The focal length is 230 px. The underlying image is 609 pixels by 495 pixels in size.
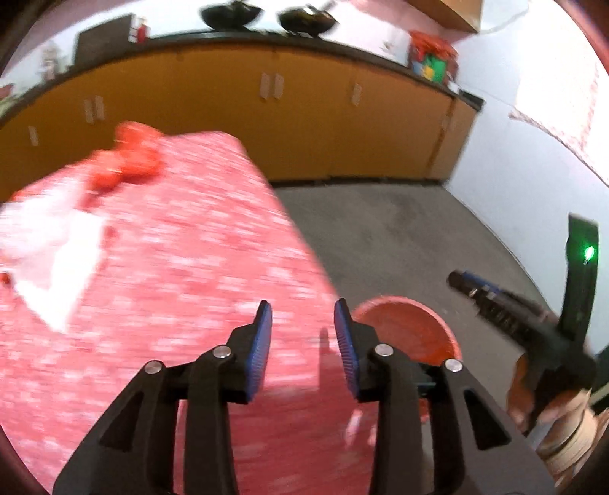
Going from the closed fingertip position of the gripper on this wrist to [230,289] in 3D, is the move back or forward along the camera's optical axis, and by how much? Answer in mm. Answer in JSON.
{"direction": "forward", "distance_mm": 35}

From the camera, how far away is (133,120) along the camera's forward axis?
650mm

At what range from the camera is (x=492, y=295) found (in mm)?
130

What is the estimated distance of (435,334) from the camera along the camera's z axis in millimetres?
450

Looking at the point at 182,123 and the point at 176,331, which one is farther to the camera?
the point at 182,123

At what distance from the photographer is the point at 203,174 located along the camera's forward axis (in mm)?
277

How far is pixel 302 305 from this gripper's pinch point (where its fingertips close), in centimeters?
3.6

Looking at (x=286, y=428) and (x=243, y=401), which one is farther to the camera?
(x=286, y=428)

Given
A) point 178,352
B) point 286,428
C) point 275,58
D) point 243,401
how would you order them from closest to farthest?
point 243,401 → point 286,428 → point 178,352 → point 275,58

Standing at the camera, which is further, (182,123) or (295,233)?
(182,123)

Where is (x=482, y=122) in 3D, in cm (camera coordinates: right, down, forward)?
(134.6, -94.1, 119.6)

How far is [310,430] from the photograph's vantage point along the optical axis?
0.10m

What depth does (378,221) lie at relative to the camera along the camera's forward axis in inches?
45.39

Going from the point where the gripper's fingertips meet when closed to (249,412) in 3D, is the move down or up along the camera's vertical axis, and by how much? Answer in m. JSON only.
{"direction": "down", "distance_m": 0.059}

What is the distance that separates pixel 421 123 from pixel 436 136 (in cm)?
19.3

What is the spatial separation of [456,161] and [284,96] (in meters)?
1.46

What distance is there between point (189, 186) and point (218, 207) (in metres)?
0.06

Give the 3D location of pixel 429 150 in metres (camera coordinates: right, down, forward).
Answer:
(0.850, -0.660, 1.338)

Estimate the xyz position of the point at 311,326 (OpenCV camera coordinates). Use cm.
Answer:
(0.5, 5.5, 15.4)

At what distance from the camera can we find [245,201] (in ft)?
0.81

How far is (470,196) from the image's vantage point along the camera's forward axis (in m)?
1.48

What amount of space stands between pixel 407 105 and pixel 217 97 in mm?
985

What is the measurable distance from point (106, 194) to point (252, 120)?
81.5 centimetres

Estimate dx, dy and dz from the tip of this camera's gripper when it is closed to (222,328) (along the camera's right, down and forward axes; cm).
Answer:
(-5.3, 1.9, 1.1)

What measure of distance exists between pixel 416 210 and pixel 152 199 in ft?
4.56

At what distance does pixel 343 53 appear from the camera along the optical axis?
2.514 ft

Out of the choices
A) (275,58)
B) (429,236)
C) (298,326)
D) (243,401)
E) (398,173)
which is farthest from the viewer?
(398,173)
